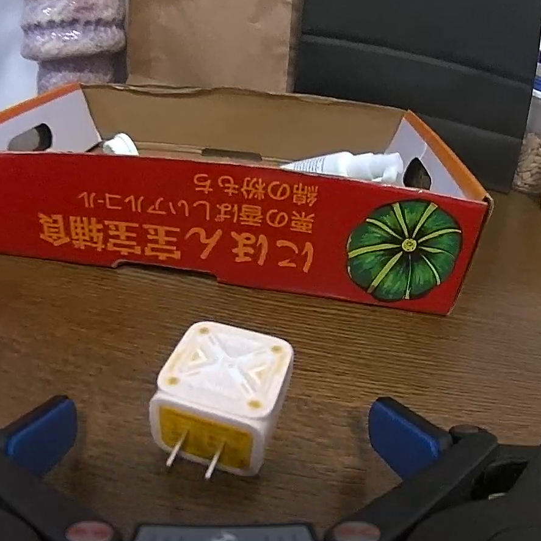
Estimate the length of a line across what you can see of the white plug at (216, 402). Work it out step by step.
Physical size ≈ 5.0 cm
Opposite edges: (200, 463), (237, 328)
Size in the image = √((237 - 200)² + (463 - 328)²) = 140 px
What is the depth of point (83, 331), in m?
0.211
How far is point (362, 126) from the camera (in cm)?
38.9
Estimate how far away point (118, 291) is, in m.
0.238
